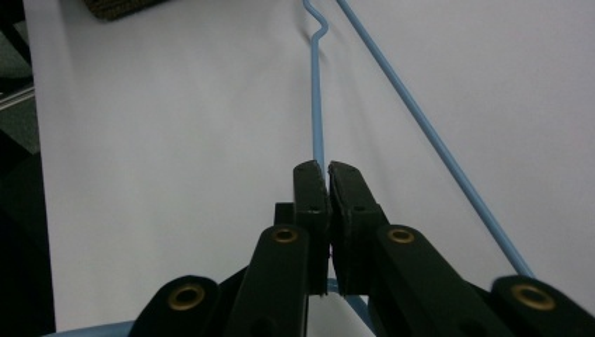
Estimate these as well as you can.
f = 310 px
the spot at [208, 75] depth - 210 millimetres.
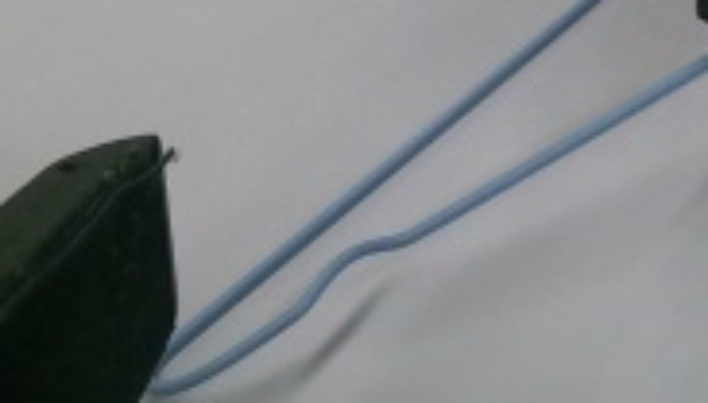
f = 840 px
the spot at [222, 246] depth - 285 millimetres.
